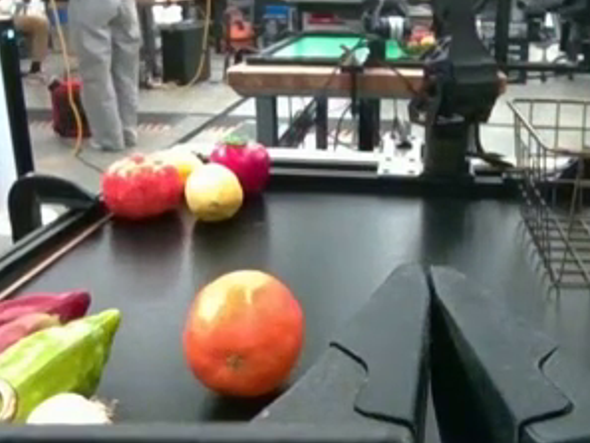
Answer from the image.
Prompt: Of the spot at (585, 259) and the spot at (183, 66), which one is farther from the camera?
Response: the spot at (183, 66)

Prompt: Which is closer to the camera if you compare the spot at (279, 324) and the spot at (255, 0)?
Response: the spot at (279, 324)

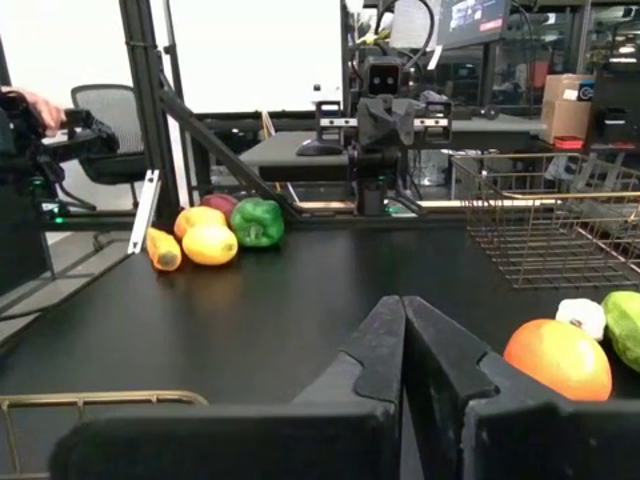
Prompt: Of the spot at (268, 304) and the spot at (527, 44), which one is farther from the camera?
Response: the spot at (527, 44)

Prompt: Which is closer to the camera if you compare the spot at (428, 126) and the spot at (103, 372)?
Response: the spot at (103, 372)

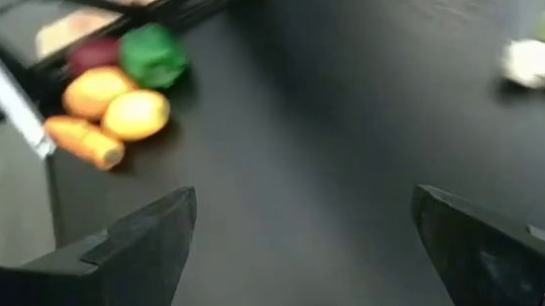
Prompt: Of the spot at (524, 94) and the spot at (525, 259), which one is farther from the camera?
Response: the spot at (524, 94)

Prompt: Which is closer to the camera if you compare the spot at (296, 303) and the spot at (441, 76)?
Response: the spot at (296, 303)

